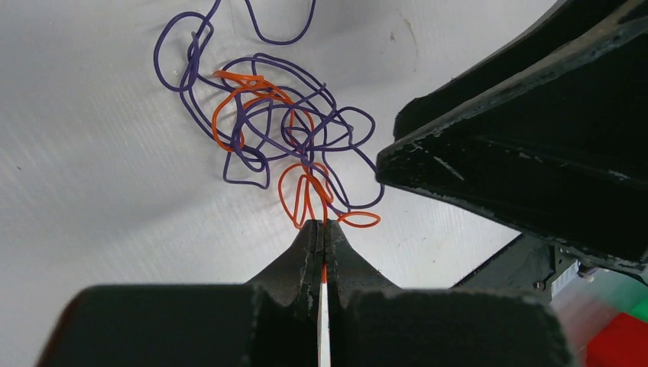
point (408, 113) depth (from camera) (centimeters) = 15.7
range to point (20, 141) (centimeters) = 14.4
estimated depth of point (312, 149) (centimeters) = 20.8
